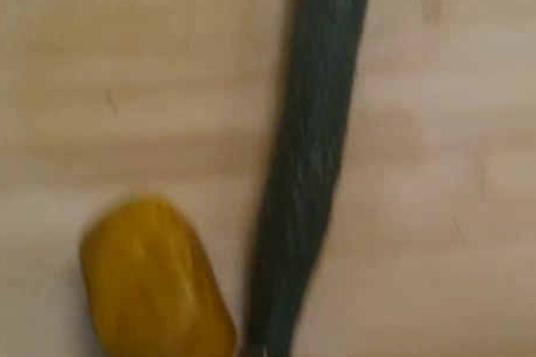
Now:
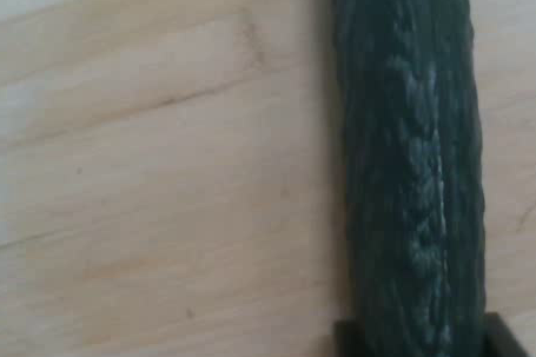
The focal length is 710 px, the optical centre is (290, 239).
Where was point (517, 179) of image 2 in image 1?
[380, 11]
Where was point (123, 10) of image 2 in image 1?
out of view
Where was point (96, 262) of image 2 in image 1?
[135, 11]
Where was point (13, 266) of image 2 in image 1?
[85, 5]
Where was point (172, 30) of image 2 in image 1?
out of view
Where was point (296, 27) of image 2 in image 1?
out of view
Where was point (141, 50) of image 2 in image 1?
out of view
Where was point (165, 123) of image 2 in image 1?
out of view
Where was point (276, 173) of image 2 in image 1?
out of view
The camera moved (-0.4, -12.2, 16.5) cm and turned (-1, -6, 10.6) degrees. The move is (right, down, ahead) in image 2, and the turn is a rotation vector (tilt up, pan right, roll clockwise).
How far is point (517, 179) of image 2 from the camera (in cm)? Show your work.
Match in image 1: (380, 11)
Lens distortion: small
Corrected for the turn = (380, 11) rotated by (1, 6, -10.6) degrees = (411, -26)
Disparity in y = -26 - 179 = -205 px
Pixels from centre = -26 - 239 = -265 px
Depth = (focal length * move down - pixels from centre * move ahead) / disparity = (710 * (-12.2) - (-265) * 16.5) / (-205) = (-8662 - (-4372.5)) / (-205) = -4289.5 / (-205) = 20.9 cm
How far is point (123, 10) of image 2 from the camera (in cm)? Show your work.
Match in image 1: out of view, so can't triangulate
Depth ~ 23.9 cm
